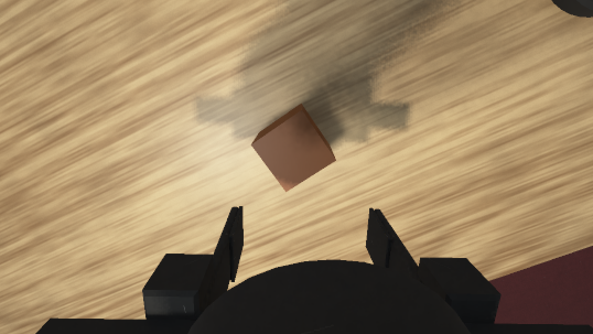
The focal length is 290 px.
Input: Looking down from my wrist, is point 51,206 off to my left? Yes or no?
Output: yes
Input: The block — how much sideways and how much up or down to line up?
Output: left 3 millimetres, then up 11 millimetres
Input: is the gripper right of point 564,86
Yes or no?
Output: no
